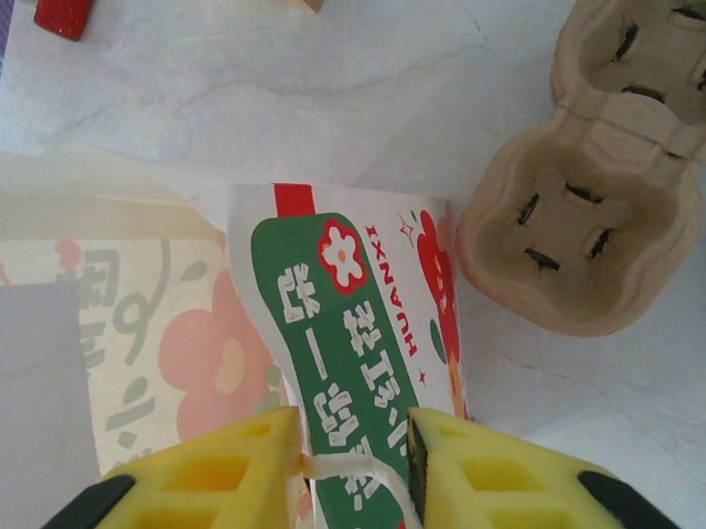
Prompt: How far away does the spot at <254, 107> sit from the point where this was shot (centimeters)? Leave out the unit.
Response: 39.2

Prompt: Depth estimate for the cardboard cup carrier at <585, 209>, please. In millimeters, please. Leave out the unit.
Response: 261

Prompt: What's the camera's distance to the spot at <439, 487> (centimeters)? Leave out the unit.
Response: 6.4

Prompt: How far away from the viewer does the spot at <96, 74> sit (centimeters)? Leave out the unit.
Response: 45.9

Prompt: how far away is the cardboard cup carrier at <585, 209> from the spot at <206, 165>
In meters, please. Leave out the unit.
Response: 0.326

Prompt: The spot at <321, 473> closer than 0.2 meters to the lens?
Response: yes

